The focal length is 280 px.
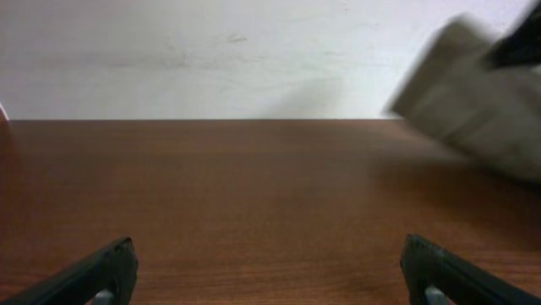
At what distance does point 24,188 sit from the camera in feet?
1.317

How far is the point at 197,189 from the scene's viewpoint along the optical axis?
407 mm

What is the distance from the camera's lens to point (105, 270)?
78 millimetres

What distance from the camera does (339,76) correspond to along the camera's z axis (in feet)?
1.939

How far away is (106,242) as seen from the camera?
1.037 ft

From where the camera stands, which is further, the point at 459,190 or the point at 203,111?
the point at 203,111

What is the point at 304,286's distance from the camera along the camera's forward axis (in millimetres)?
272

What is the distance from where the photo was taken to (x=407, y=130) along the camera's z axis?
1.932ft

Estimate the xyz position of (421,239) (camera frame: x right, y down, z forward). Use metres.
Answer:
(0.047, 0.027, 0.086)

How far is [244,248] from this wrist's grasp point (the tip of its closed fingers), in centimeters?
23.1

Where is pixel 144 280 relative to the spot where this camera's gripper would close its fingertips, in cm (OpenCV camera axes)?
(-12.7, 9.4, 17.9)

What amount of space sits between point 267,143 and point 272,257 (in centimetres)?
26.6

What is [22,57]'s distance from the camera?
55.9cm

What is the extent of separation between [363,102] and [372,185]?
267mm

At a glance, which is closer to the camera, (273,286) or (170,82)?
(273,286)

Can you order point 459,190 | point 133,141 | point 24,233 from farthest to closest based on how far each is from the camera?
point 133,141
point 459,190
point 24,233

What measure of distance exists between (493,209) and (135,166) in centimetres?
54.3

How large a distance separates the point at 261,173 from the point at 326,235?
6.14 inches

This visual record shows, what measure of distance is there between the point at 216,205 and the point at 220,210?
12mm

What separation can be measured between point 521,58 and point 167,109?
1.972 ft

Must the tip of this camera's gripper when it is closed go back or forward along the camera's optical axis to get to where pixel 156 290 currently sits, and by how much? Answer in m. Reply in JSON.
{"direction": "forward", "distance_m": 0.171}

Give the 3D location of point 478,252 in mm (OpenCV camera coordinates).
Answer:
(237, 113, 312)

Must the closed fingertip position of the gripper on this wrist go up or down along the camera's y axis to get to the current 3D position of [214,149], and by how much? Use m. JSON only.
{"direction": "up", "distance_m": 0.041}

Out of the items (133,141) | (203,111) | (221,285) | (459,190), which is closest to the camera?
(221,285)

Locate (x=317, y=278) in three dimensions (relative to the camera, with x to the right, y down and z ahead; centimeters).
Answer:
(4.7, 12.8, 28.1)

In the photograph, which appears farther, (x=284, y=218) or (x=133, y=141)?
(x=133, y=141)

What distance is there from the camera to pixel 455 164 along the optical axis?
47.5cm
